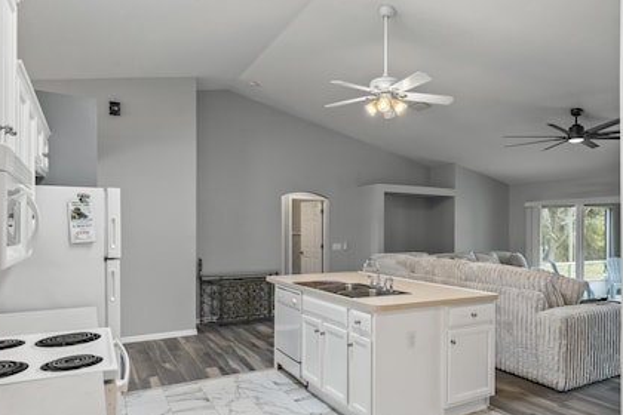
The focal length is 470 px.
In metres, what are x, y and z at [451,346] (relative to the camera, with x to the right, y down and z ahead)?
(0.93, 0.92, 2.99)

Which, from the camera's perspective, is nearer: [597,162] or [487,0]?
[487,0]

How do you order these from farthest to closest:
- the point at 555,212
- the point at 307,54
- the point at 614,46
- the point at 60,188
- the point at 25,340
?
the point at 555,212
the point at 307,54
the point at 614,46
the point at 60,188
the point at 25,340

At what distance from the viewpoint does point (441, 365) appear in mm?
2977

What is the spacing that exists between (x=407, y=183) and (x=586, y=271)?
3495 mm

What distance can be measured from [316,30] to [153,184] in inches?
106

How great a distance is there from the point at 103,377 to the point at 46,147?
2.52 meters

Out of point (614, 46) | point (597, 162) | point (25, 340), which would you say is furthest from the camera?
point (597, 162)

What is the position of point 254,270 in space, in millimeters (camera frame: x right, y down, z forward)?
(-833, 953, 7105)

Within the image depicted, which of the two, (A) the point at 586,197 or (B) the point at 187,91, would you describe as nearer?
(B) the point at 187,91

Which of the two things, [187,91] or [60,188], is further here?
[187,91]

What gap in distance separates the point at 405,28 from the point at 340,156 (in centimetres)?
380

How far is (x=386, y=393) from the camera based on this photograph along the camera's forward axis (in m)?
2.82

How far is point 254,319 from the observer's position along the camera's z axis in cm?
669

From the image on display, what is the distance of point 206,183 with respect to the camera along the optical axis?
694cm

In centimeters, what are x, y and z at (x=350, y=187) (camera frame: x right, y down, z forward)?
(70, -34, 806)

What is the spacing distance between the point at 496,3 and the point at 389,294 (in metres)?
2.39

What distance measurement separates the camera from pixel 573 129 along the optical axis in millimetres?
4799

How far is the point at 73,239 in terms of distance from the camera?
3029 mm

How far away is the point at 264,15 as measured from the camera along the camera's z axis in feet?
14.0

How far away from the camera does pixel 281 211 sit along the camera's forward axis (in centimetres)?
741

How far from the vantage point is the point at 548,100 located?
16.5 feet

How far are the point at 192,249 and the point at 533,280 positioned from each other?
156 inches
